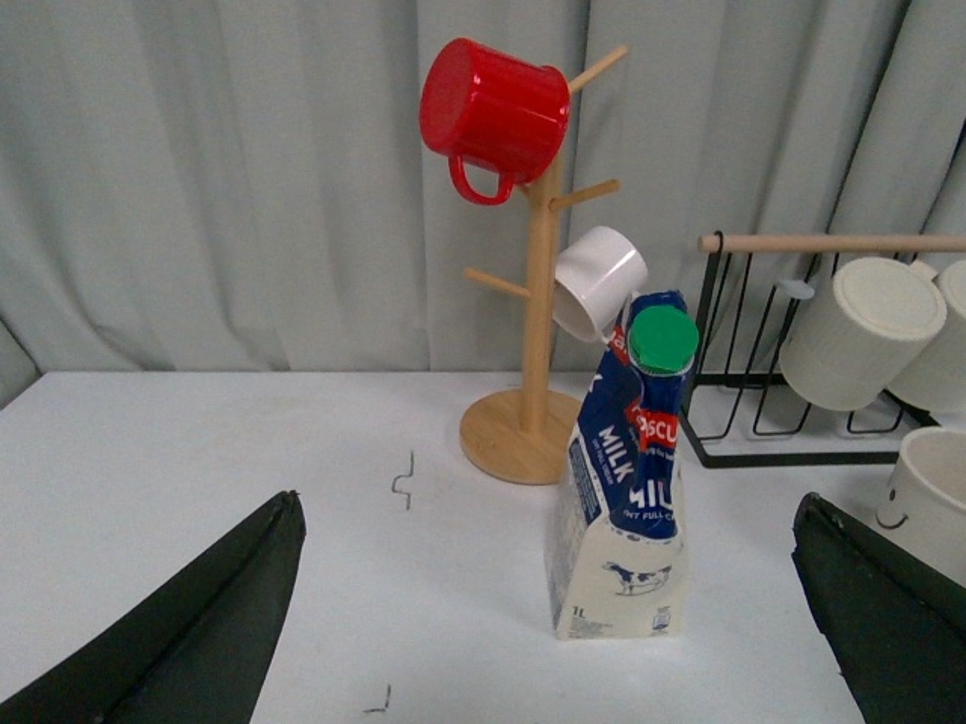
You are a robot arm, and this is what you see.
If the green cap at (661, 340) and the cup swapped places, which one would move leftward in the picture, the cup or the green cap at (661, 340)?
the green cap
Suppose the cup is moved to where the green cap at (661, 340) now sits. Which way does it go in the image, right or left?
right
